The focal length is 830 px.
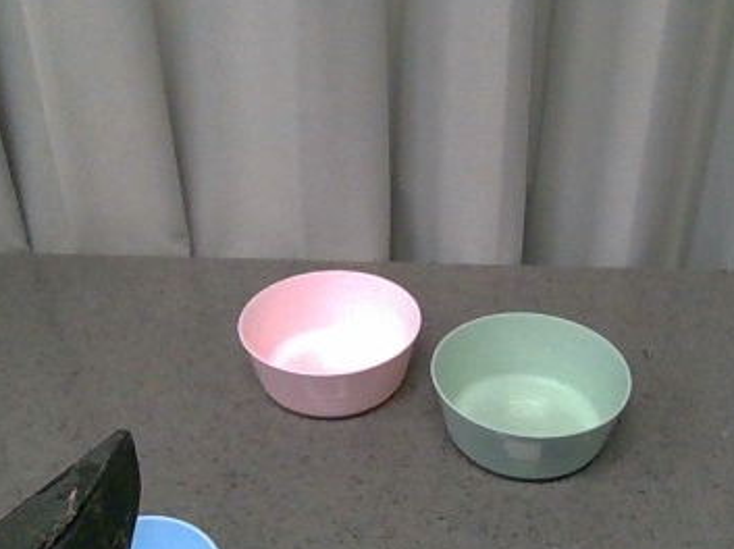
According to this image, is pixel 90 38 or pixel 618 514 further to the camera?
pixel 90 38

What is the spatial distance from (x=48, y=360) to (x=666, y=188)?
0.499m

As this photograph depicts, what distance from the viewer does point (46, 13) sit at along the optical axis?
0.602 metres

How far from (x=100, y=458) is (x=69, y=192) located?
2.108ft

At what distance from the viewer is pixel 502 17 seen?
0.590 m

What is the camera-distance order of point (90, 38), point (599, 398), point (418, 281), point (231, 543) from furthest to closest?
1. point (418, 281)
2. point (90, 38)
3. point (599, 398)
4. point (231, 543)

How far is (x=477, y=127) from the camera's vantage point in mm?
641

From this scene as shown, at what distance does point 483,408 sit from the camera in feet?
1.739

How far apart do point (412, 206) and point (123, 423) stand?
0.977ft

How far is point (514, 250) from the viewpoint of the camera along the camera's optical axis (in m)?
0.700

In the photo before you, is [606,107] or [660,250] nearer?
[606,107]

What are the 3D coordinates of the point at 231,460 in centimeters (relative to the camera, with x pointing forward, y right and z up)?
(50.0, -8.1, -11.2)

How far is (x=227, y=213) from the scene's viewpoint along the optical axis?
2.316 feet

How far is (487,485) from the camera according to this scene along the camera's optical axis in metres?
0.476

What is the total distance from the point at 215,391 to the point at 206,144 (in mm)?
220

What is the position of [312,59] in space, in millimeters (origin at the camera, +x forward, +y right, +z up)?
(608, -39, 158)

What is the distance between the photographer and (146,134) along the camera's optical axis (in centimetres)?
66.1

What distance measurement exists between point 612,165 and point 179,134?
352mm

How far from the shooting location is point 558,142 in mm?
669

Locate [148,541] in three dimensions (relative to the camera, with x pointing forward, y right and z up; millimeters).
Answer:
(359, -94, -115)

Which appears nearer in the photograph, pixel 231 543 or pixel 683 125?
pixel 231 543

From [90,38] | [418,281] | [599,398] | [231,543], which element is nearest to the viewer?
[231,543]

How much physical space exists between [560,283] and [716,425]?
189mm
